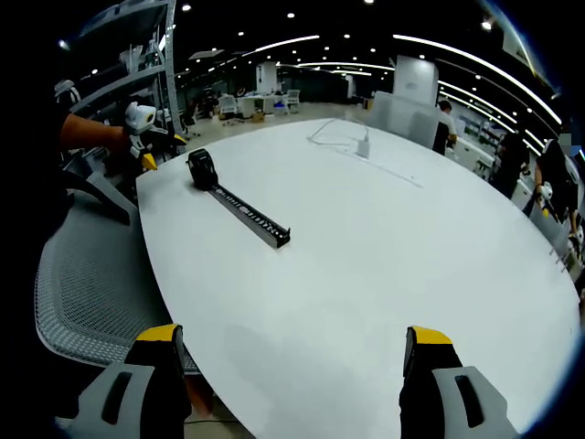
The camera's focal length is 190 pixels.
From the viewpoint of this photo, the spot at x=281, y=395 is 13.6 centimetres away.
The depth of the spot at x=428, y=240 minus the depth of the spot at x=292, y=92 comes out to -361.4 centimetres.
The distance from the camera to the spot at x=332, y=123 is 86.9 centimetres.
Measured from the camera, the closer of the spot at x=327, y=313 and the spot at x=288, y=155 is the spot at x=327, y=313.
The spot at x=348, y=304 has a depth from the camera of 21.0 centimetres.
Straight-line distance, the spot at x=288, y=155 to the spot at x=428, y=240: 40.9 centimetres.
